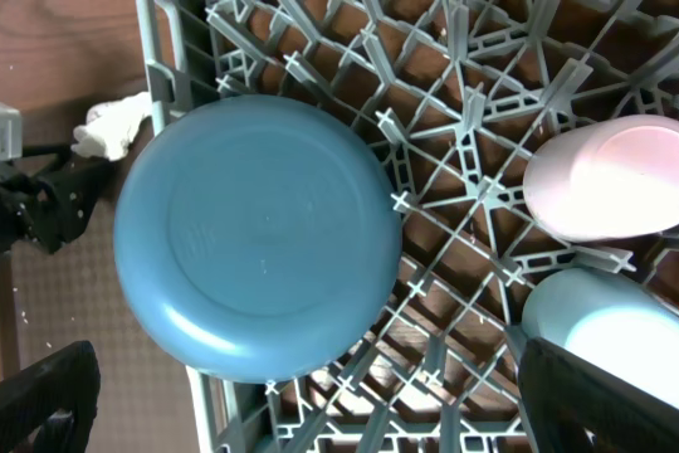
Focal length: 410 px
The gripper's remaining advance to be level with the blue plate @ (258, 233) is 6.0 in.
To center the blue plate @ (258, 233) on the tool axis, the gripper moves 1.3 in left and 1.4 in down.
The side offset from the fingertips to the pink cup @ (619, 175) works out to 5.8 in right.
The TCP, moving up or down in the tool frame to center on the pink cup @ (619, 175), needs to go 0.4 in up.
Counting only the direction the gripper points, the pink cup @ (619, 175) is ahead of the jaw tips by 4.6 in.
